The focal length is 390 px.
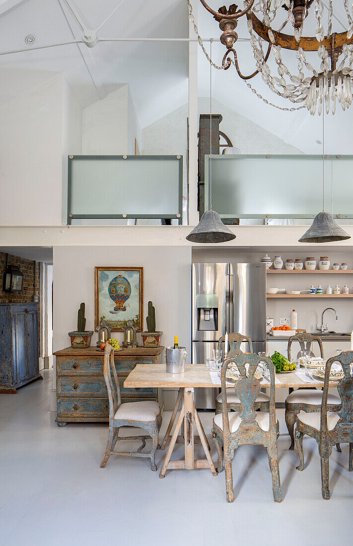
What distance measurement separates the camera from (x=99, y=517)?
2594 millimetres

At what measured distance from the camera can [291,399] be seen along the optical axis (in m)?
3.64

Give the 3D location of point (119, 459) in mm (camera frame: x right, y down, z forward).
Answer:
(-516, 1699, 3572)

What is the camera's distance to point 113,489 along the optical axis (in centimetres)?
299

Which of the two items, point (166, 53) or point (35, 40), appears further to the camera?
point (166, 53)

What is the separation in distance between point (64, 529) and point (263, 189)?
162 inches

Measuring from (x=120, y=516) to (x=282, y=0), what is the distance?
306cm

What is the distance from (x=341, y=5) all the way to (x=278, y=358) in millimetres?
4153

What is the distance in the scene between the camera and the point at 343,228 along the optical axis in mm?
5059

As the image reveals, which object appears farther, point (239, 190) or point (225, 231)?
point (239, 190)

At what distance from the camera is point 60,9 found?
14.3 ft

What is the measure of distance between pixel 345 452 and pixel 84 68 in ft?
18.2

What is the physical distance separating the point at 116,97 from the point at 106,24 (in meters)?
1.46

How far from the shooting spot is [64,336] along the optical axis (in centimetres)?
504

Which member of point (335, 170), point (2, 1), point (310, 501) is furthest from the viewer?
point (335, 170)

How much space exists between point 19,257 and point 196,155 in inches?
148

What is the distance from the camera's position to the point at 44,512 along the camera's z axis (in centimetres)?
267

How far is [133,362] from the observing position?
4562 millimetres

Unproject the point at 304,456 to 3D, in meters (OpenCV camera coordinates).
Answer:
(1.14, 1.65, 3.51)

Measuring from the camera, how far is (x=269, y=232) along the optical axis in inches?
201

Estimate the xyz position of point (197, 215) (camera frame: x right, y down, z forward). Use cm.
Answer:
(28, -75, 511)

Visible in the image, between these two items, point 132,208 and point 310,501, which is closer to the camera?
point 310,501

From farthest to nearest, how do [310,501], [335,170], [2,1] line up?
[335,170] → [2,1] → [310,501]
